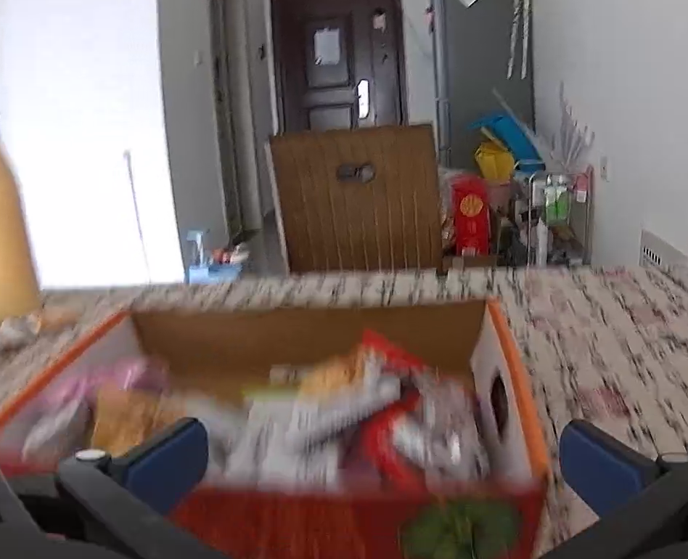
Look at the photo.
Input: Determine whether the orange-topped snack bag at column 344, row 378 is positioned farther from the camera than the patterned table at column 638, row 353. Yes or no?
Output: no
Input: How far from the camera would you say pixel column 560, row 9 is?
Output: about 207.7 centimetres
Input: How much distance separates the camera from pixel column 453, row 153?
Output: about 296.2 centimetres
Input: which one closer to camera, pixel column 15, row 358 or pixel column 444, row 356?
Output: pixel column 444, row 356
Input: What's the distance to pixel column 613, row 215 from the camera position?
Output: about 168.0 centimetres
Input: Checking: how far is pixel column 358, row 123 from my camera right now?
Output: about 465.0 centimetres
